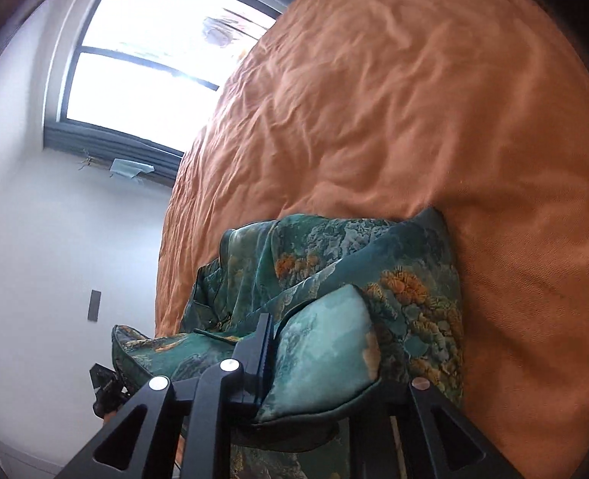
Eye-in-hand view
The estimated depth of the bed cover at (408, 109) from the camera is 176 millimetres.
The picture puts the point at (118, 301) at a depth of 1524 millimetres.
The depth of the point at (135, 143) is 2022 millimetres.
Seen from the camera, the point at (207, 75) lies at a depth of 1948 millimetres.
The camera sees the point at (110, 137) at a depth of 1833 millimetres.
The point at (216, 224) has a depth from the camera of 462 millimetres.
